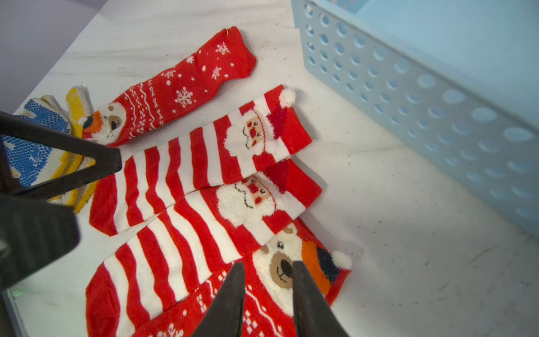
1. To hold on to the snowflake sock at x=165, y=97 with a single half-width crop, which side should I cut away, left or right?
Right
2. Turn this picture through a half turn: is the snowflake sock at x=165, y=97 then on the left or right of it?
Right
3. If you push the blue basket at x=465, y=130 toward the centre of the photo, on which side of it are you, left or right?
Right
